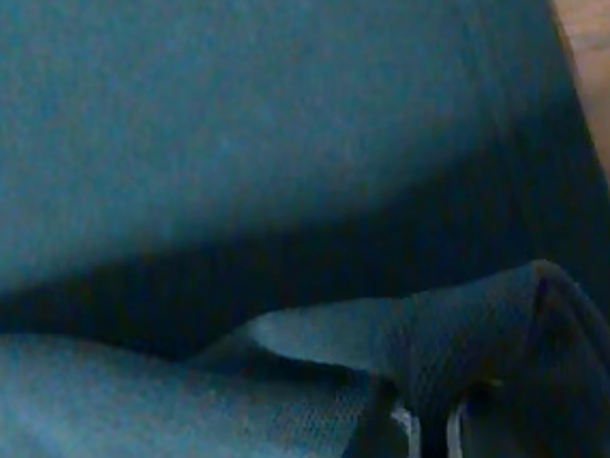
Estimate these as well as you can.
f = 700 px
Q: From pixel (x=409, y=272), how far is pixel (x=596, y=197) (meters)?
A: 0.044 m.
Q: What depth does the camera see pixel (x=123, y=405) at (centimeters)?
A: 18.7 cm.
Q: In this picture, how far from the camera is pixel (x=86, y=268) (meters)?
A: 0.195 m.
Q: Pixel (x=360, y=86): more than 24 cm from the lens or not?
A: Nope.
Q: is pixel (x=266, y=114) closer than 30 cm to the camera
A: Yep.
